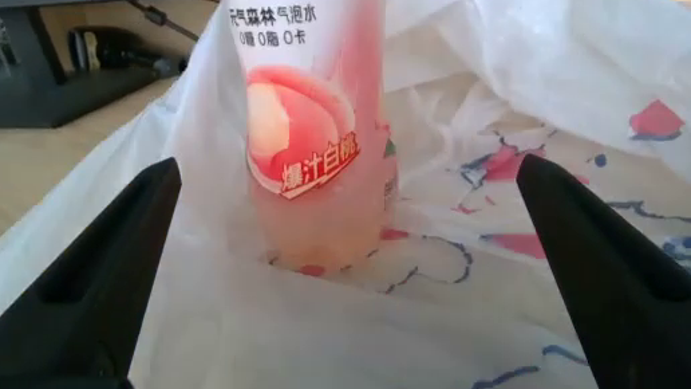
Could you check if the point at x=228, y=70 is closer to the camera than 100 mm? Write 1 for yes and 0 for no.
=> 0
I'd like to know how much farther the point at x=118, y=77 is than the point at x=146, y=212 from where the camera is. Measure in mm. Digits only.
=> 437
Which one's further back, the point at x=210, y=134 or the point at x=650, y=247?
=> point at x=210, y=134
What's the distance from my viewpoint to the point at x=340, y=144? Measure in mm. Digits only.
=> 167
